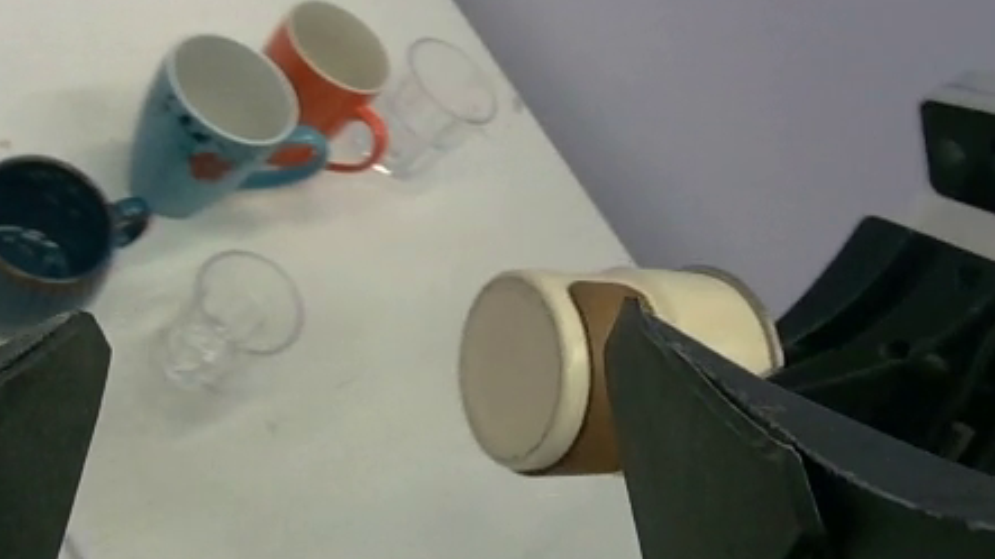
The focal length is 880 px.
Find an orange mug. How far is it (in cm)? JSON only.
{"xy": [331, 57], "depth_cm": 60.7}
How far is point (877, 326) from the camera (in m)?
0.283
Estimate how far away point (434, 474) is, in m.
0.570
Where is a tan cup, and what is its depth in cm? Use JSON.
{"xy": [537, 324], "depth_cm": 26.3}
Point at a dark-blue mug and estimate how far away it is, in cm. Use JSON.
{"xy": [32, 234], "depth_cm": 46.9}
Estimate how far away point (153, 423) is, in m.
0.478
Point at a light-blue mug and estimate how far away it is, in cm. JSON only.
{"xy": [241, 88], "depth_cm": 53.4}
